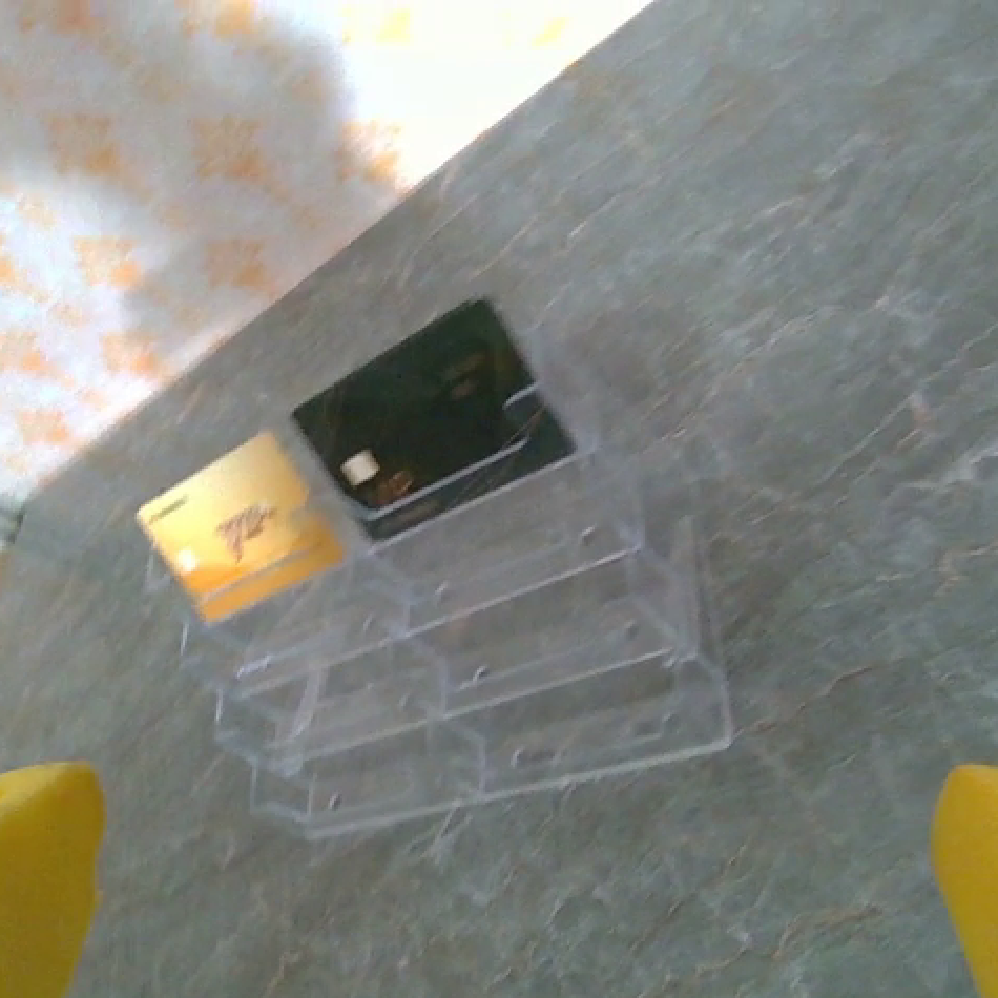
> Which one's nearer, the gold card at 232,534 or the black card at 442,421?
Looking at the gold card at 232,534 and the black card at 442,421, what sits nearer the lens is the black card.
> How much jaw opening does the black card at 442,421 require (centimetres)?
To grasp the black card at 442,421, the gripper must open about 5.3 cm.
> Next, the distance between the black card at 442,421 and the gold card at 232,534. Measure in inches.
The Euclidean distance from the black card at 442,421 to the gold card at 232,534 measures 4.4 in.
